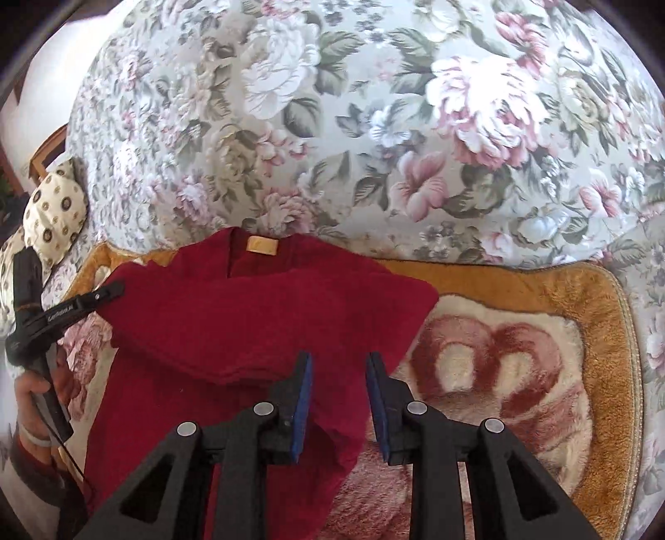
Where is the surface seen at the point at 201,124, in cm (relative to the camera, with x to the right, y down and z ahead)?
(-15.6, -19.5, 23.0)

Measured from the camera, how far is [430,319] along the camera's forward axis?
22.3 centimetres

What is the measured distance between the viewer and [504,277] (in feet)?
0.763

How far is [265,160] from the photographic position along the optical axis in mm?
226

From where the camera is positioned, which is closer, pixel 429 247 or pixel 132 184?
pixel 429 247

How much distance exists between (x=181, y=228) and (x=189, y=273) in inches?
4.28

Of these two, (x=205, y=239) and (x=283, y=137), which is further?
(x=205, y=239)

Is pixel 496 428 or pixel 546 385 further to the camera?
pixel 546 385

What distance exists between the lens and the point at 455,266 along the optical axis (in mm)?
260

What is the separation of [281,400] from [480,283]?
0.762ft

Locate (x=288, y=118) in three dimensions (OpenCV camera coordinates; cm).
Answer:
(-4.1, -15.3, 19.3)

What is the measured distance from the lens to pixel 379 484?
0.465 feet

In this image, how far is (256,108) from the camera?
198 mm

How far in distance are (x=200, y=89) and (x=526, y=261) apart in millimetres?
429

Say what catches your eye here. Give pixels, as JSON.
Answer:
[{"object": "spotted cushion", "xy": [54, 212]}]

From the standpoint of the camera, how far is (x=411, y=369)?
0.196 meters

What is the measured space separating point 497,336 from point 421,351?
0.073m

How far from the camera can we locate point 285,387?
90 millimetres
